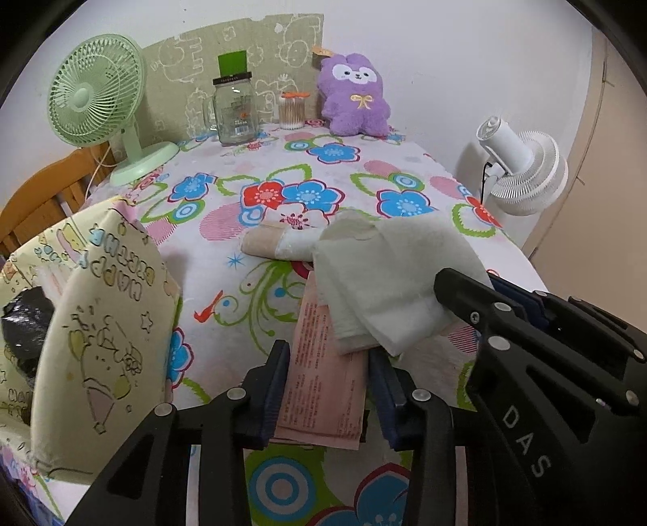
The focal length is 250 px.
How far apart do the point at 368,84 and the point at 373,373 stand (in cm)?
50.3

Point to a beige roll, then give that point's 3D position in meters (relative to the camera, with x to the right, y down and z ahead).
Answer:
(267,245), at (-0.048, -0.031, 0.199)

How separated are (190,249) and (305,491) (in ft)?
0.726

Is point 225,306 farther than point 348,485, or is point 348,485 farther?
point 225,306

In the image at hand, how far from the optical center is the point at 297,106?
406mm

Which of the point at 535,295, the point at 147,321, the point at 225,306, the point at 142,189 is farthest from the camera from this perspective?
the point at 142,189

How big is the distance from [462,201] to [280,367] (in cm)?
30.7

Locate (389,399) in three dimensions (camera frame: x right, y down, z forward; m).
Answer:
(0.021, 0.039, 0.076)

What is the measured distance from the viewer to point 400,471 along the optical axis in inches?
4.20

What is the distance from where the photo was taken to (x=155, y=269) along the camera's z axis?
0.140 meters

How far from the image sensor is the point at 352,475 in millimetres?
107

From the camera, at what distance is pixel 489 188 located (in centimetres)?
55.5

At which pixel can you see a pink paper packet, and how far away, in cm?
(320, 384), 10.7 cm

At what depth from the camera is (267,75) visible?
0.399 metres

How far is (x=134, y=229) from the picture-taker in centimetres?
11.6

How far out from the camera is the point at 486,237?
0.237m

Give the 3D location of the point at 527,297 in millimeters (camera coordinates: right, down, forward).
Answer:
(95, 7, 89)

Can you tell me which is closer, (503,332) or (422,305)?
(503,332)

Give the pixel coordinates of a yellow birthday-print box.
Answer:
(93, 324)

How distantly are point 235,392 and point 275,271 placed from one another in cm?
13.2
